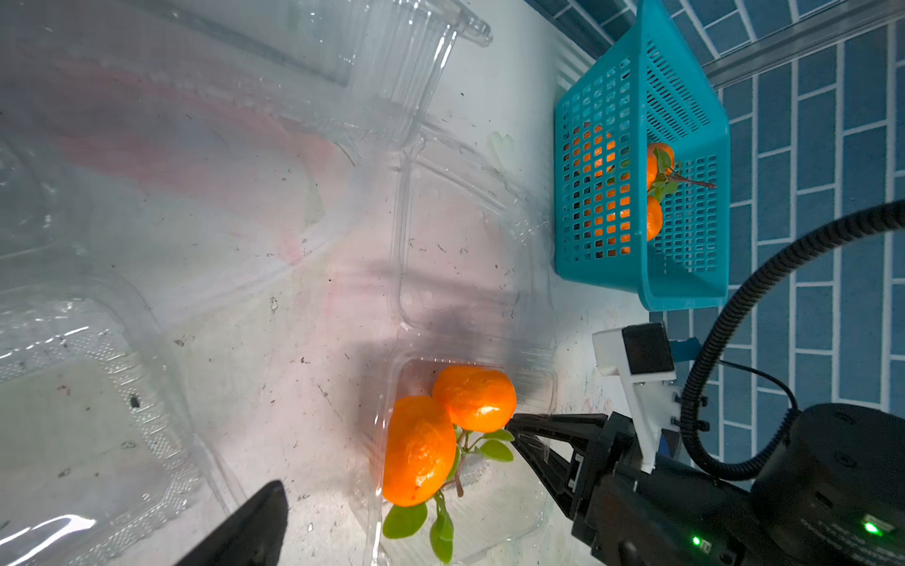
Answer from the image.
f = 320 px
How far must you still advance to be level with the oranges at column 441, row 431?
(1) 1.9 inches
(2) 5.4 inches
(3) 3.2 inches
(3)
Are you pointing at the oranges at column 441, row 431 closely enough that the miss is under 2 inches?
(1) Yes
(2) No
(2)
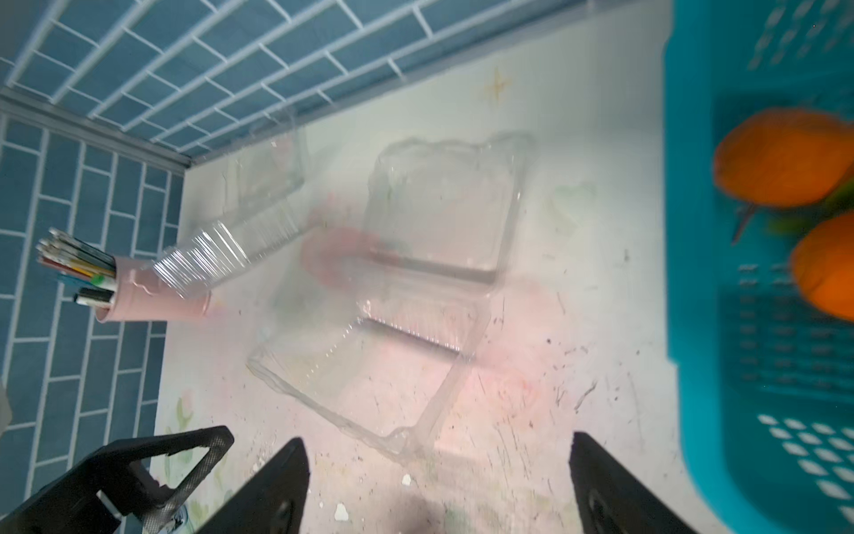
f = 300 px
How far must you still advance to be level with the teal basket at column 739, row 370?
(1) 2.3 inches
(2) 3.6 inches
(2)
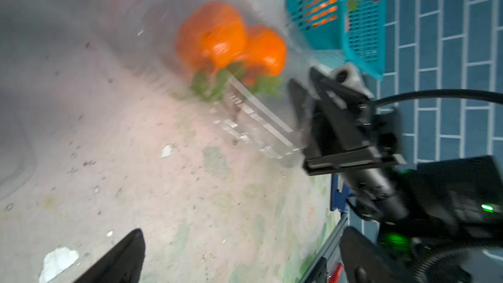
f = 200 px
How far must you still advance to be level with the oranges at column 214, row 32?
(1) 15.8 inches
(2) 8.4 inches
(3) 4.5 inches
(3)
